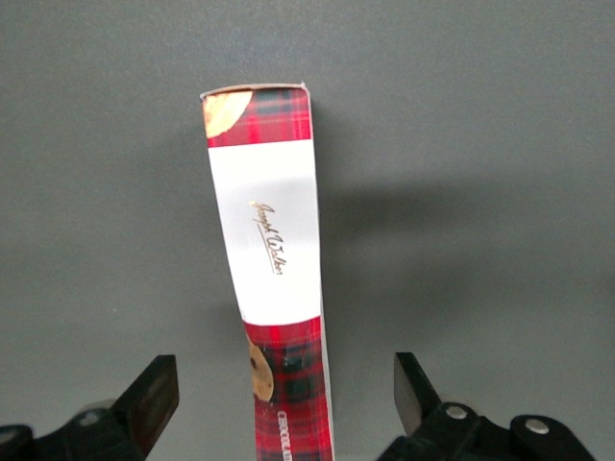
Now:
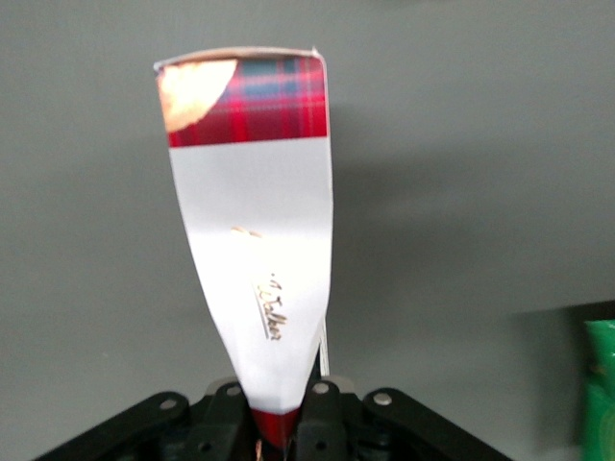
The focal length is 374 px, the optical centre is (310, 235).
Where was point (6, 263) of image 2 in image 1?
[20, 204]
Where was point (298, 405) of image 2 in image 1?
moved
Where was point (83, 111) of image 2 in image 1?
[107, 24]
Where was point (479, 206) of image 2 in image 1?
[555, 136]
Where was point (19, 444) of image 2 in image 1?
[29, 415]
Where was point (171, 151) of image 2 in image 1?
moved
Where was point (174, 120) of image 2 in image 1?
moved
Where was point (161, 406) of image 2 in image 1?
on the gripper
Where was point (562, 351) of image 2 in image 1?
out of view
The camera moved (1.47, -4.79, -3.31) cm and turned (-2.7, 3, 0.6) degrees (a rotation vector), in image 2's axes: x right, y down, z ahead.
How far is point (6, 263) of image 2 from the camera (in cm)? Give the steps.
Same point in image 1: (20, 204)
Lens distortion: small
Without the rotation = (20, 204) rotated by (2.7, -3, -0.6) degrees = (-15, 188)
Shift in y = 188 - 263 = -75 px
Pixels from centre = 188 - 235 = -47 px
Depth = (focal length * move down - pixels from centre * move ahead) / shift = (374 * (-4.79) - (-47) * (-3.31)) / (-75) = (-1791.46 - 155.57) / (-75) = -1947.03 / (-75) = 26.0 cm
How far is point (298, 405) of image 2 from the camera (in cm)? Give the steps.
Same point in image 1: it moved, so can't triangulate
Depth by eye: about 10.4 cm
